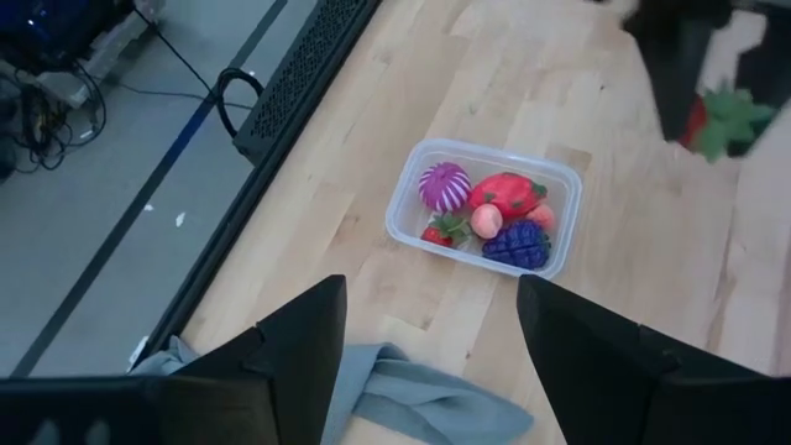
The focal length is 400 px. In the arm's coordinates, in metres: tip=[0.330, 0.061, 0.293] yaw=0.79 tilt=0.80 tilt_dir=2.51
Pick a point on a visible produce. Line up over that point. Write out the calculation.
Visible produce: at (507, 190)
Where the gripper would land: (458, 380)
Offset right in the picture ≈ 0.058 m
Offset up in the picture ≈ 0.170 m
Picture right, in the arm's axes = (cos(yaw), sin(yaw)) = (cos(0.79), sin(0.79)) = (0.704, 0.710)
Picture up, in the arm's axes = (-sin(yaw), cos(yaw)) = (-0.710, 0.704)
Move = offset right × picture right + offset up × picture up = 0.058 × (0.704, 0.710) + 0.170 × (-0.710, 0.704) = (-0.080, 0.161) m
Goal = tip + move = (0.330, 0.061) + (-0.080, 0.161) = (0.250, 0.222) m
Distance to move = √((-0.080)² + 0.161²) = 0.180 m
Lined up before the move (within 0.02 m)? 0.180 ≥ 0.02, so no
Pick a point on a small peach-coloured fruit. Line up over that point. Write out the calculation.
Small peach-coloured fruit: at (487, 216)
Where the gripper would land: (458, 380)
Offset right in the picture ≈ 0.037 m
Offset up in the picture ≈ 0.145 m
Picture right, in the arm's axes = (cos(yaw), sin(yaw)) = (cos(0.79), sin(0.79)) = (0.704, 0.710)
Picture up, in the arm's axes = (-sin(yaw), cos(yaw)) = (-0.710, 0.704)
Move = offset right × picture right + offset up × picture up = 0.037 × (0.704, 0.710) + 0.145 × (-0.710, 0.704) = (-0.077, 0.128) m
Goal = tip + move = (0.330, 0.061) + (-0.077, 0.128) = (0.253, 0.189) m
Distance to move = √((-0.077)² + 0.128²) = 0.149 m
Lined up before the move (within 0.02 m)? 0.149 ≥ 0.02, so no
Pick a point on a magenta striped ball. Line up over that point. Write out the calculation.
Magenta striped ball: at (443, 187)
Where the gripper would land: (458, 380)
Offset right in the picture ≈ -0.004 m
Offset up in the picture ≈ 0.185 m
Picture right, in the arm's axes = (cos(yaw), sin(yaw)) = (cos(0.79), sin(0.79)) = (0.704, 0.710)
Picture up, in the arm's axes = (-sin(yaw), cos(yaw)) = (-0.710, 0.704)
Move = offset right × picture right + offset up × picture up = -0.004 × (0.704, 0.710) + 0.185 × (-0.710, 0.704) = (-0.134, 0.127) m
Goal = tip + move = (0.330, 0.061) + (-0.134, 0.127) = (0.196, 0.188) m
Distance to move = √((-0.134)² + 0.127²) = 0.185 m
Lined up before the move (within 0.02 m)? 0.185 ≥ 0.02, so no
